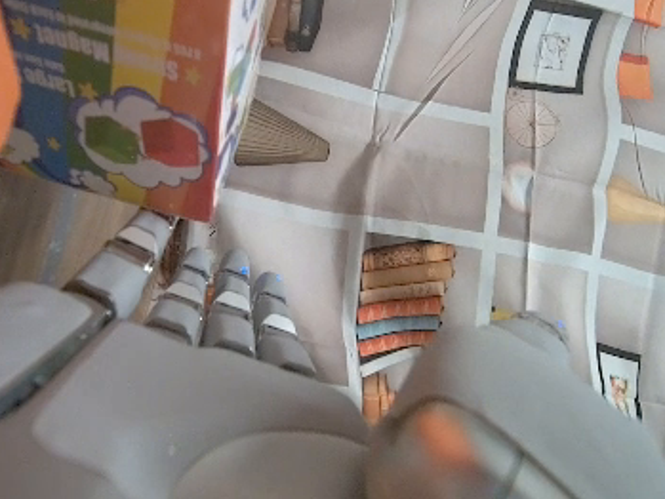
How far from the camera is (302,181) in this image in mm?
522

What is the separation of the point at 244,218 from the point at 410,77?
10.56 inches

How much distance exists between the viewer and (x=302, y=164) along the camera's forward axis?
20.54 inches

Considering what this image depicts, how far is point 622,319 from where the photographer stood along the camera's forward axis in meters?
0.587

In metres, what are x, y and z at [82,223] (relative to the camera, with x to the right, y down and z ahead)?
(-0.150, -0.014, 0.235)

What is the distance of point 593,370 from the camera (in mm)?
544

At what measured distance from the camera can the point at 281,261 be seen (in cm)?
50.2

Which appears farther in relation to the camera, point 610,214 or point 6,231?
point 610,214

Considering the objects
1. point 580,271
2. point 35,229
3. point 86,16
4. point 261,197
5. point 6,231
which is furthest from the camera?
point 580,271

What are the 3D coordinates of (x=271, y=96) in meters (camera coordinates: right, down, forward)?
(-0.076, -0.171, 0.505)

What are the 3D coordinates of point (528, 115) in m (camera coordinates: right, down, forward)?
(0.240, -0.156, 0.576)

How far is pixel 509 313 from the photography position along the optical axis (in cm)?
53.0

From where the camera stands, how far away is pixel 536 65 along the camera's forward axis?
1.944 ft

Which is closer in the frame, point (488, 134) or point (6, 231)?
point (6, 231)

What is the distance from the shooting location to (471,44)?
0.571 metres

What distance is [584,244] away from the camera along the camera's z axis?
56.2 cm

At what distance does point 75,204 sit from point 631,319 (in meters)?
0.642

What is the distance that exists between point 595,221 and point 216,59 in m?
0.571

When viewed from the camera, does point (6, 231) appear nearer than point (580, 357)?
Yes

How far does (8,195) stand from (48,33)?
0.304ft

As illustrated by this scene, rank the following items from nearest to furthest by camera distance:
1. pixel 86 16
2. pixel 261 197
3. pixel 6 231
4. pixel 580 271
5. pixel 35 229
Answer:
1. pixel 86 16
2. pixel 6 231
3. pixel 35 229
4. pixel 261 197
5. pixel 580 271

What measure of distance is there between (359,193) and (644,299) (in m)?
0.383

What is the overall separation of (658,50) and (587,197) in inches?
8.54
